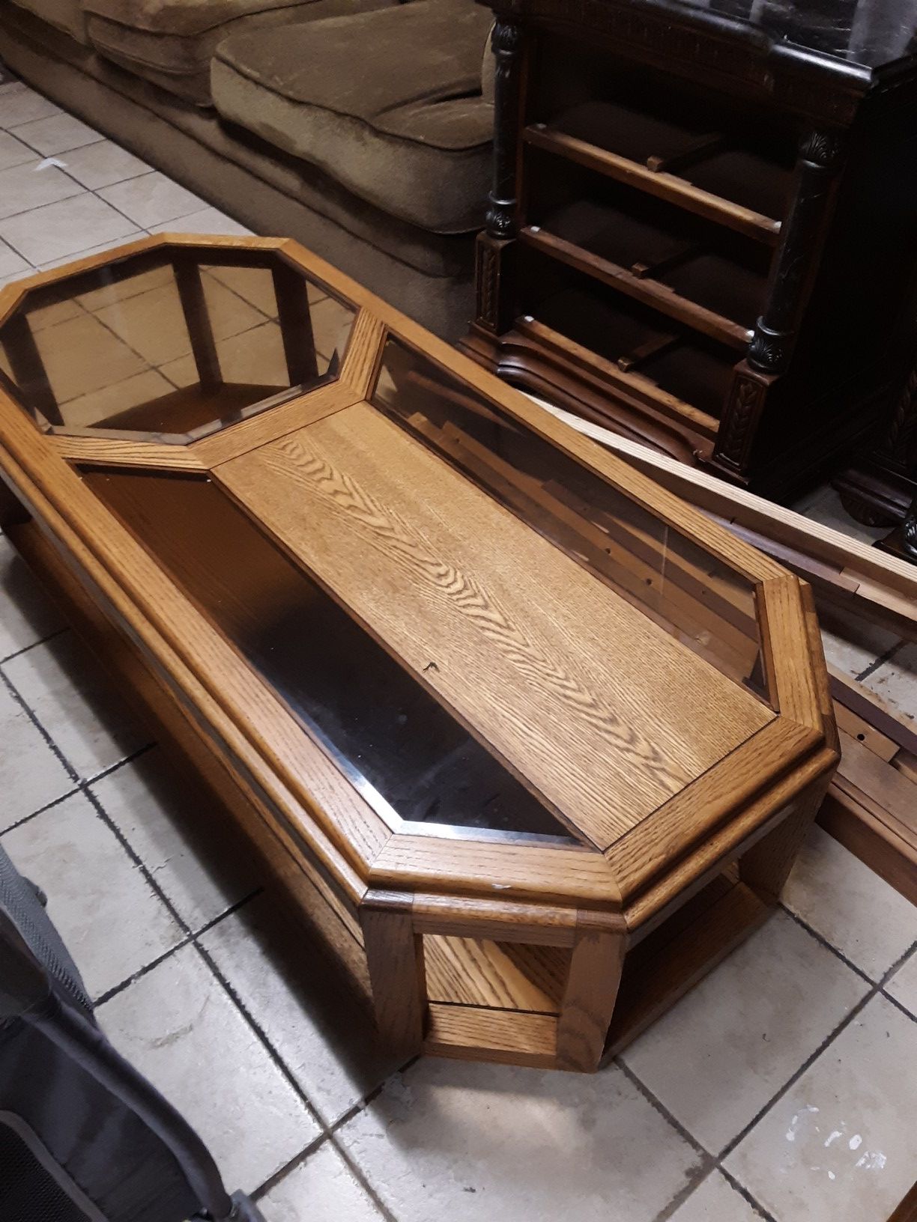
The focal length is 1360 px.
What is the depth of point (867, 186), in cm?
154.0
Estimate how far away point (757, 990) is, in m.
1.38
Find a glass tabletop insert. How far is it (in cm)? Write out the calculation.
Pixel: (321, 661)
Edges: (86, 467), (570, 837)
Size in the image = √((570 - 86)² + (837 - 467)²) = 609 px
Real size ≈ 56.0 cm
Distance from the camera = focal length · real size / size in the image = 1360 · 56.0 / 609 = 125.1 cm
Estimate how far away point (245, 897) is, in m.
1.45
